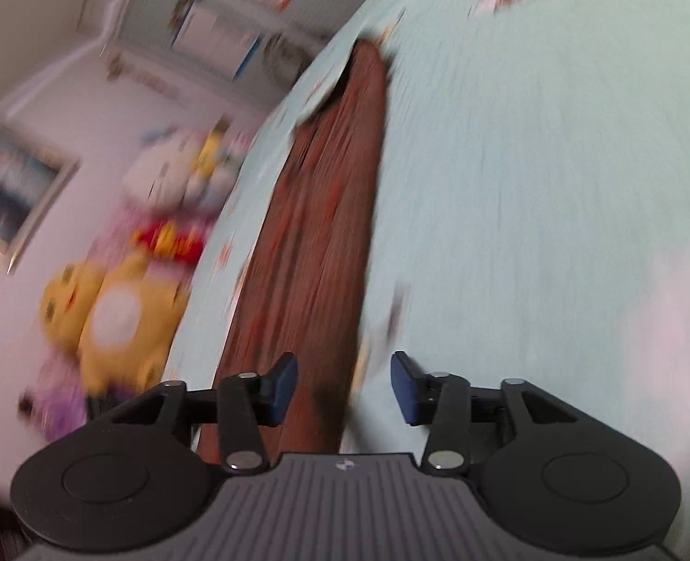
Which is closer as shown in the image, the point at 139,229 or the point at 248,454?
the point at 248,454

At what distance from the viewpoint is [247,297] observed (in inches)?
15.93

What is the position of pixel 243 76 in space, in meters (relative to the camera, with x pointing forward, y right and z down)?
(2.167, -0.763, -1.527)

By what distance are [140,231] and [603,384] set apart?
5.452ft

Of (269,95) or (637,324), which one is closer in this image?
(637,324)

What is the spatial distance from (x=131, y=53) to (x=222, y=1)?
876 mm

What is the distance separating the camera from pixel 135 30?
1736 millimetres

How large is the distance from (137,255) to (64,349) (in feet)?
1.538

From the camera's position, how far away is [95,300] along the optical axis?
3.250 ft

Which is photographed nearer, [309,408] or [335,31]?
[309,408]

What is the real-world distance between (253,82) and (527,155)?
2.633 metres

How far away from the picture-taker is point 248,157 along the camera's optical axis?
4.600ft

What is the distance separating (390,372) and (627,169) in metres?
0.135

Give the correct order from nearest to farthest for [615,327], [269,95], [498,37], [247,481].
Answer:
[247,481]
[615,327]
[498,37]
[269,95]

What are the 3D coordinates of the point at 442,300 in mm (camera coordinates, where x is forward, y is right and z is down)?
(148, 43, 9)

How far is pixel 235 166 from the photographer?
4.748 feet

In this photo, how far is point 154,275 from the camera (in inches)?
52.32

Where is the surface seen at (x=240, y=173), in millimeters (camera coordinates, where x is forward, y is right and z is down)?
(1422, -466, -473)

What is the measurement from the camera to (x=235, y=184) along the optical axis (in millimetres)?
1360

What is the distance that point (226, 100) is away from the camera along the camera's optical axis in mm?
2281

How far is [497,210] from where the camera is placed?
14.1cm

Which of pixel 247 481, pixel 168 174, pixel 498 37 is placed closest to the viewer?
pixel 247 481

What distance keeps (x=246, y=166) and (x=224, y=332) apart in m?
0.991
